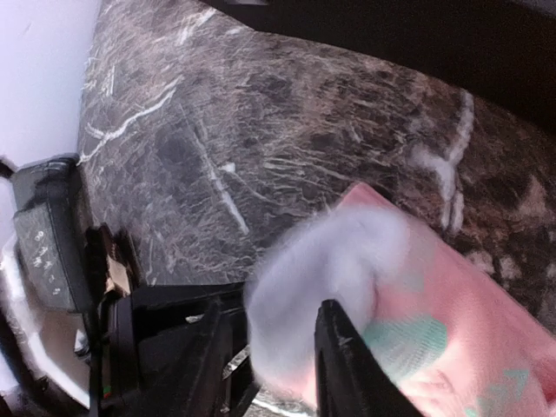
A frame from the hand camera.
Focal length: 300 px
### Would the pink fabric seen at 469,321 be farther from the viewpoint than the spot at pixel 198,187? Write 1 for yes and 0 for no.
0

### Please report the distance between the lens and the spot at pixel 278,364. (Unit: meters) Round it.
Roughly 0.11 m.

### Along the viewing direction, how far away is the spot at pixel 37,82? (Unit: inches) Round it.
Roughly 14 in.

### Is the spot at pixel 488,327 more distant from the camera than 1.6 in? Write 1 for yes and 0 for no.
1

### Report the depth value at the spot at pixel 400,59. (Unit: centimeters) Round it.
Roughly 11 cm.

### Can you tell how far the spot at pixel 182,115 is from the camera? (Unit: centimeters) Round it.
Roughly 21 cm.

